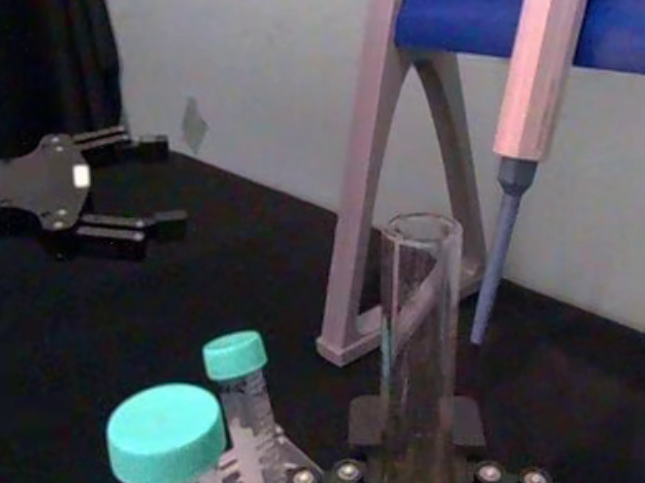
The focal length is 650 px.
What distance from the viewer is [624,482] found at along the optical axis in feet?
1.06

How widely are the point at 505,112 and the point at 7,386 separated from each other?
35.7 centimetres

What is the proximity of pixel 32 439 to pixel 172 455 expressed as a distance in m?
0.24

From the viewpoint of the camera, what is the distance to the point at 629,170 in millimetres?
415

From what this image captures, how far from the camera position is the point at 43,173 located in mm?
397

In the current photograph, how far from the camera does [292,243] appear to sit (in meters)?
0.62

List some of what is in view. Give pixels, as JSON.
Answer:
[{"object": "clear tube", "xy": [418, 309]}]

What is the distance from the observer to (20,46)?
0.94 meters

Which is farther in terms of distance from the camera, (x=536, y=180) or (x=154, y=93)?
(x=154, y=93)

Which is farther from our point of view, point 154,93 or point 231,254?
point 154,93

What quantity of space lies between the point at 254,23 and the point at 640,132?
43.8 cm

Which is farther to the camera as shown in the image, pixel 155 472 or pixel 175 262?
pixel 175 262

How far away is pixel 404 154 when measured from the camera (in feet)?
1.90

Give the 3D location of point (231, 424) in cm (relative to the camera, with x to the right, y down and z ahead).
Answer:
(-3.3, 6.8, 24.8)

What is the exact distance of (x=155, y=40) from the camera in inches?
34.48

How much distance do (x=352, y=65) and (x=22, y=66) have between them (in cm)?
58.1

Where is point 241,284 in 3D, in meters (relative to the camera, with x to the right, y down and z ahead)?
(-0.065, 0.035, 0.547)

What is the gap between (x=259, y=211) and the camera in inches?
27.19
